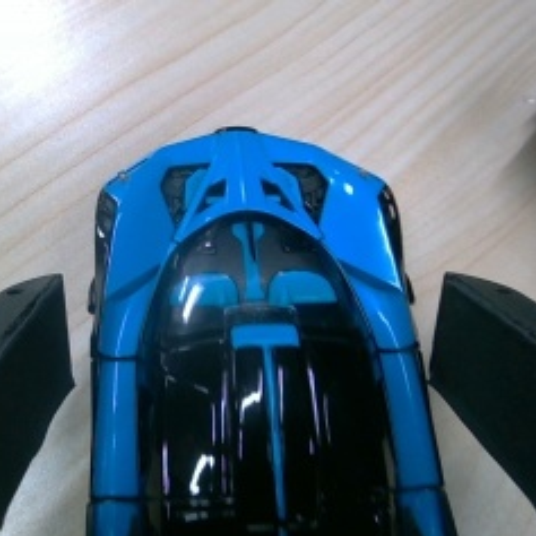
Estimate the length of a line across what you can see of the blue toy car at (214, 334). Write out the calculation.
Real size ≈ 5.3 cm
Edge pixels: (93, 334), (415, 334)
Size in the image = 415 - 93 = 322 px
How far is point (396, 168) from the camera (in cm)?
14.0
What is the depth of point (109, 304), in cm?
8.2
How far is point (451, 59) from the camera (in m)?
0.158
